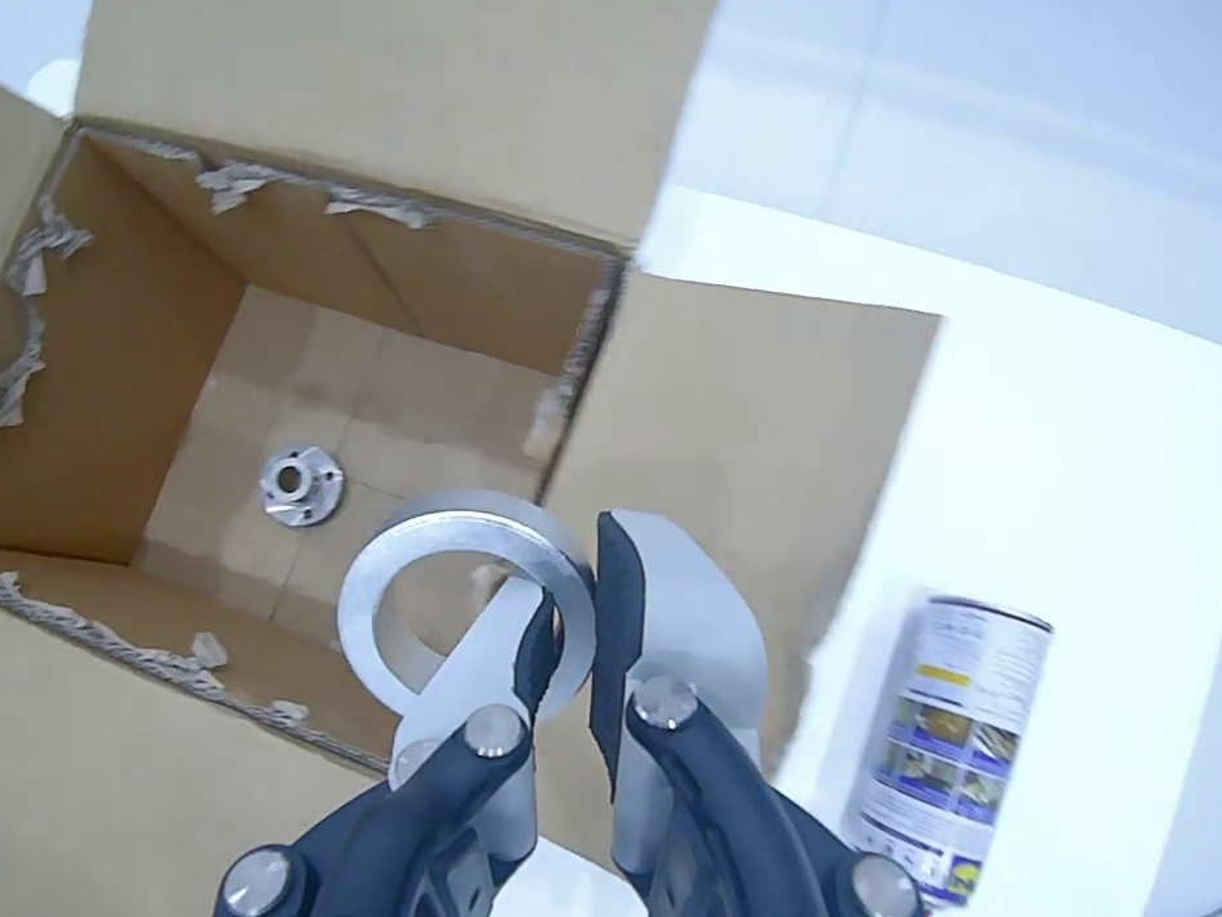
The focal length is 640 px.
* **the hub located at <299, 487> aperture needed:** 6 cm
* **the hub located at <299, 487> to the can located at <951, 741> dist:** 42 cm
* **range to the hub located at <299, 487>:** 42 cm
